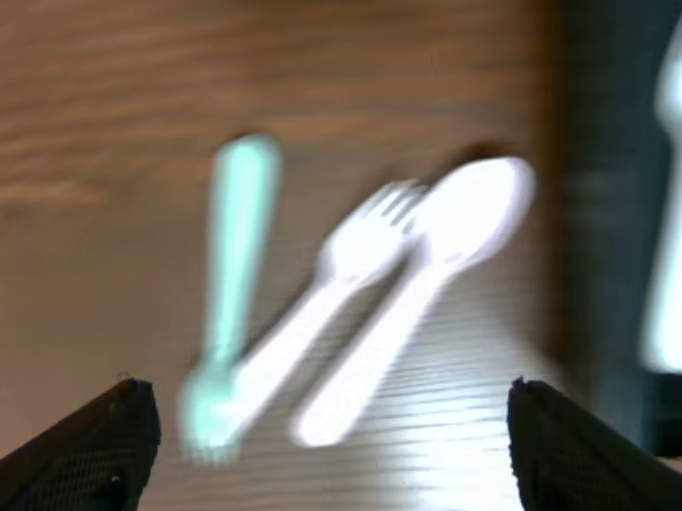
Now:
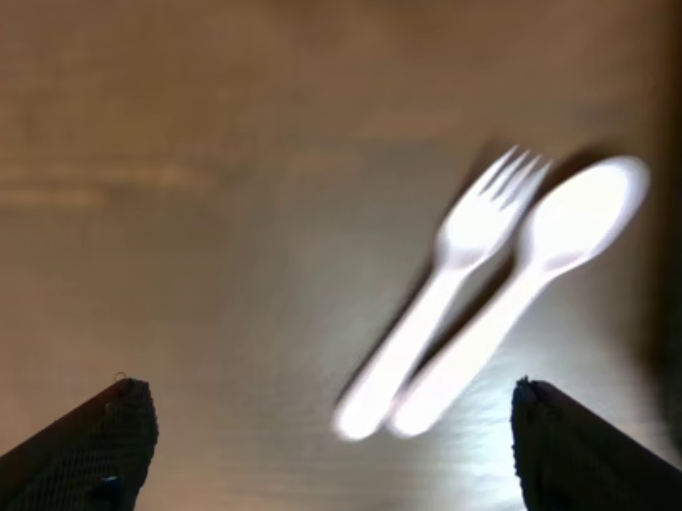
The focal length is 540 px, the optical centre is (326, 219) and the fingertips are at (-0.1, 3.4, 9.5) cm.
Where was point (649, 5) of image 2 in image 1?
[519, 2]
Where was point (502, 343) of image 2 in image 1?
[407, 342]
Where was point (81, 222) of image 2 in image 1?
out of view
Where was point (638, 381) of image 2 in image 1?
[546, 371]
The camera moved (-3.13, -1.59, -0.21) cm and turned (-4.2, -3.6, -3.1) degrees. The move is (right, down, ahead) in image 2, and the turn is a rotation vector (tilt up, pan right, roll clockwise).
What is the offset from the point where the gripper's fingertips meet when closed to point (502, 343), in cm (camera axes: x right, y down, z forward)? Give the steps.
Same point in image 1: (407, 342)
Lens distortion: small
Without the rotation = (407, 342) rotated by (4.2, 3.6, 3.1) degrees = (435, 307)
Parallax in x = 435 - 502 = -67 px
Pixels from centre = 435 - 326 = 109 px
Depth = (focal length * move right - pixels from centre * move ahead) / parallax = (540 * (-3.13) - 109 * (-0.21)) / (-67) = (-1690.2 - (-22.89)) / (-67) = -1667.31 / (-67) = 24.9 cm
Right of the camera = (x - centre x) * depth / focal length = (502 - 326) * 24.9 / 540 = 8.1 cm
Down from the camera = (y - centre y) * depth / focal length = (343 - 219) * 24.9 / 540 = 5.7 cm
Offset = (right, down, depth) - fingertips = (8.1, 5.7, 24.9) - (-0.1, 3.4, 9.5) = (8.2, 2.3, 15.4) cm
Between the fingers? no
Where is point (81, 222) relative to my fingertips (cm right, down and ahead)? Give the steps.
Same point in image 1: out of view, so can't triangulate
Depth by eye ≈ 26.9 cm
Right of the camera = (x - centre x) * depth / focal length = (81 - 326) * 26.9 / 540 = -12.2 cm
Down from the camera = (y - centre y) * depth / focal length = (222 - 219) * 26.9 / 540 = 0.1 cm
Offset = (right, down, depth) - fingertips = (-12.2, 0.1, 26.9) - (-0.1, 3.4, 9.5) = (-12.1, -3.3, 17.4) cm
Between the fingers? no
